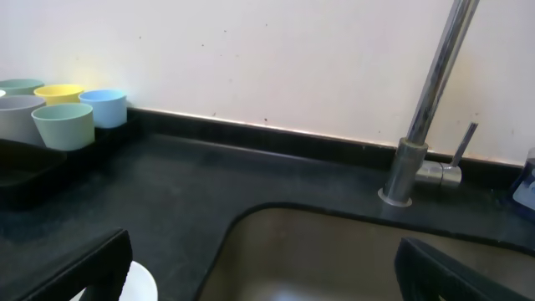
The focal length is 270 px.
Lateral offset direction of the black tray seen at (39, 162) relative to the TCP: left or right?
Left.
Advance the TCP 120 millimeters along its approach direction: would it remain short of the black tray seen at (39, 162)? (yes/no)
Yes.
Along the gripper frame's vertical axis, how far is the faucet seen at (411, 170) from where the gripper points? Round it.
13 centimeters down.
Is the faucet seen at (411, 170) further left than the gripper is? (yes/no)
No.
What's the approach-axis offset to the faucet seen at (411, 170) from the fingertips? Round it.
Around 25 centimeters.
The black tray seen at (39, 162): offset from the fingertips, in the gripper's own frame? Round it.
33 centimeters to the left, 12 centimeters down, 26 centimeters forward.
